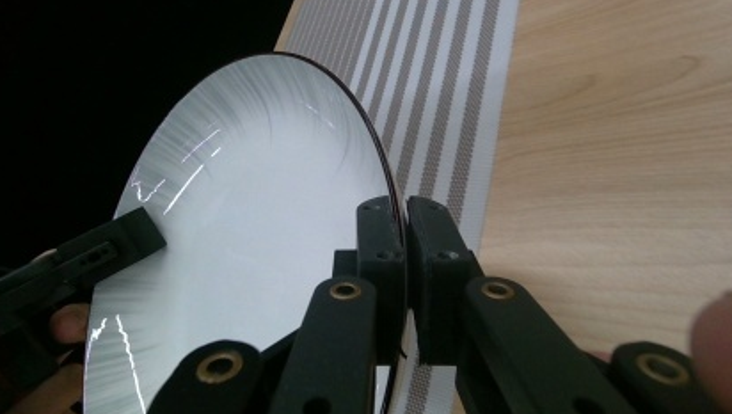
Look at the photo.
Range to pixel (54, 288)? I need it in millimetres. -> 169 millimetres
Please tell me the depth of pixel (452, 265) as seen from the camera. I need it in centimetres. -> 7.4 centimetres
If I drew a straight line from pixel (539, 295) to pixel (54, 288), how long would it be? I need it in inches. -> 8.7 inches
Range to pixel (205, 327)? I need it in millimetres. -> 181 millimetres
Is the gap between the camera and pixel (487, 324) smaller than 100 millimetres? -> Yes
